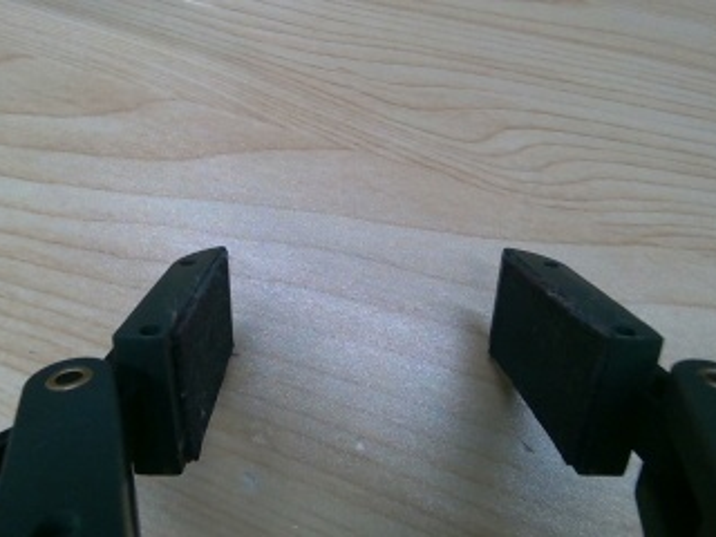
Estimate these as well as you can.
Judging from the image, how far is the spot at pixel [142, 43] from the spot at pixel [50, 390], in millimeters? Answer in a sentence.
In the real scene, the spot at pixel [142, 43] and the spot at pixel [50, 390] are separated by 134 millimeters, point to point.
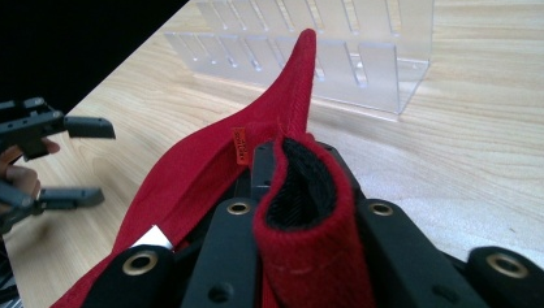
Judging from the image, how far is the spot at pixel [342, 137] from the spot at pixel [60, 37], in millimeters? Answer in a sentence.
In the real scene, the spot at pixel [342, 137] and the spot at pixel [60, 37] are separated by 660 millimeters, point to point.
